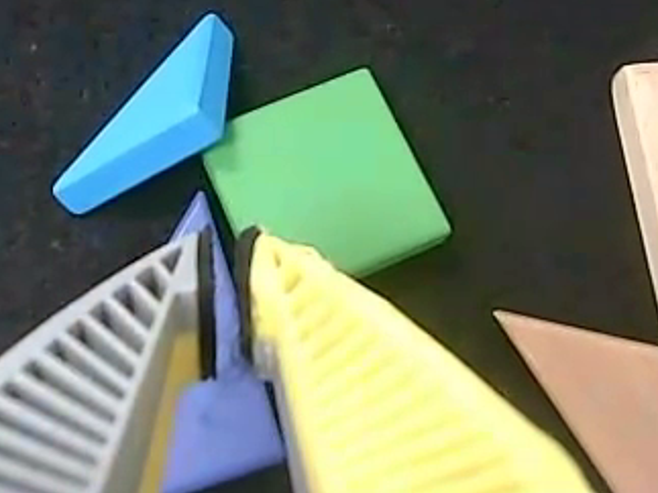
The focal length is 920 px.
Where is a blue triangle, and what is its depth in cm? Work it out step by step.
Position in the image: (149, 125)
Opposite edges: (90, 211), (231, 56)
Span in the image = √((231 − 90)² + (211 − 56)²) = 210 px
True span ≈ 3.9 cm
Depth = focal length × true span / span in the image = 920 × 3.9 / 210 = 17.1 cm
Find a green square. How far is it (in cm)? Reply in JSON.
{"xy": [329, 168], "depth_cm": 16.8}
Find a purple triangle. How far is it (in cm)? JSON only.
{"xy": [210, 430], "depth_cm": 14.9}
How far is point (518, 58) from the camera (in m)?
0.188
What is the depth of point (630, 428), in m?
0.154
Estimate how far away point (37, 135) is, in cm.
18.1
